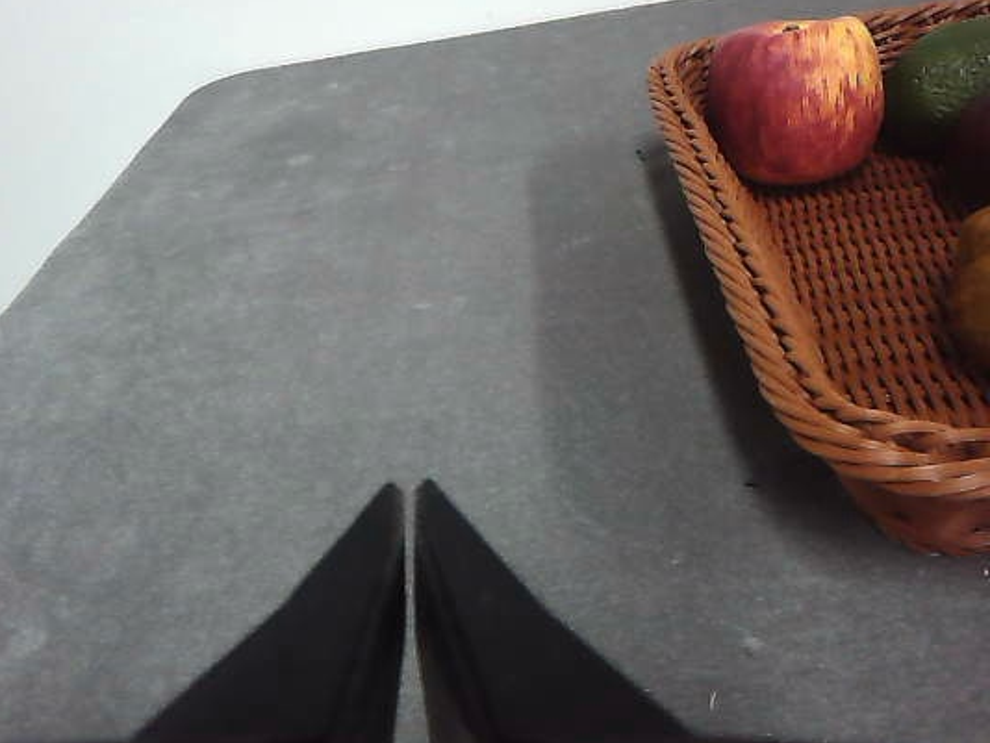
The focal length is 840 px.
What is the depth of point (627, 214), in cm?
41.1
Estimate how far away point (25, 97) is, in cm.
76.4
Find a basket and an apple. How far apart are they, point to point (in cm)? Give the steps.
Basket: at (835, 267), depth: about 32.6 cm
Apple: at (794, 95), depth: about 34.2 cm
Gap in the image plane: about 7.1 cm
Depth gap = 34.2 - 32.6 = 1.6 cm
Distance = sqrt(gap in the image plane^2 + depth gap^2) = sqrt(7.1^2 + 1.6^2) = 7.3 cm
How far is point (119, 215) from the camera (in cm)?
53.1
